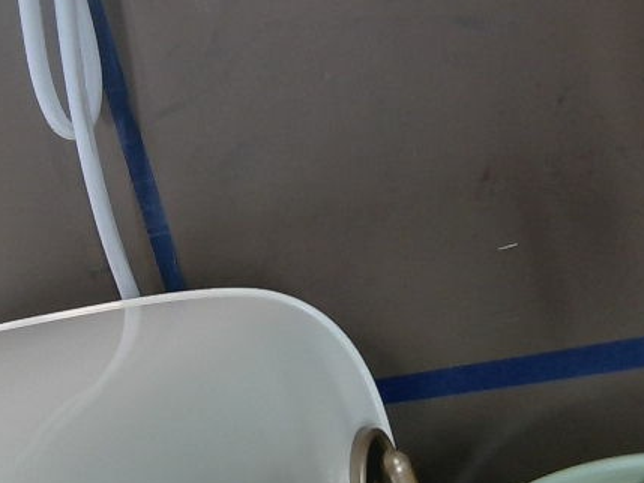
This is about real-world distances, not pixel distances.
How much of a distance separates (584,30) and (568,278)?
7.6 centimetres

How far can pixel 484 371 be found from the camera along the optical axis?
0.237 meters

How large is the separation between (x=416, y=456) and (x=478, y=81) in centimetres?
13.3

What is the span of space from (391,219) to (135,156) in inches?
4.04

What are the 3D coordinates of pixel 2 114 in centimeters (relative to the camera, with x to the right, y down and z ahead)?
(-13.1, -5.2, 28.6)

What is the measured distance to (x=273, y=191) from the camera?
0.252 m

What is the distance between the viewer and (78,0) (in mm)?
260

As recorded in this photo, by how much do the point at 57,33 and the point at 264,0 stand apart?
81 millimetres

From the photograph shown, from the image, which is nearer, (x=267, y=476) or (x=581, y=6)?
(x=267, y=476)

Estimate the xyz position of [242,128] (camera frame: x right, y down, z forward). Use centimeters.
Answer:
(-2.9, -4.1, 25.3)

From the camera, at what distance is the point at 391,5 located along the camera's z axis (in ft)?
0.752

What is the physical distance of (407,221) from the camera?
0.781 ft

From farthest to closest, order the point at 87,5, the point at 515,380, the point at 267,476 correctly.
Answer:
the point at 87,5 → the point at 515,380 → the point at 267,476

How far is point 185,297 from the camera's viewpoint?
255 millimetres

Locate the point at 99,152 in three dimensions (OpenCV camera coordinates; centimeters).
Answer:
(-8.7, -3.5, 27.2)

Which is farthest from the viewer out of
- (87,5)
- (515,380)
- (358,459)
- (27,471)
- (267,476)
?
(87,5)

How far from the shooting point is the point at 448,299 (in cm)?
23.7

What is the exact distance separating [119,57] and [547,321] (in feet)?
0.595

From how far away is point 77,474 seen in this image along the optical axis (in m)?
0.137

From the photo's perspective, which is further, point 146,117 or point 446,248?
point 146,117

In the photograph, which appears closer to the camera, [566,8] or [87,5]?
[566,8]

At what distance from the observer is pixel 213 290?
25.9 cm

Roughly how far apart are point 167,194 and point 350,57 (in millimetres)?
87
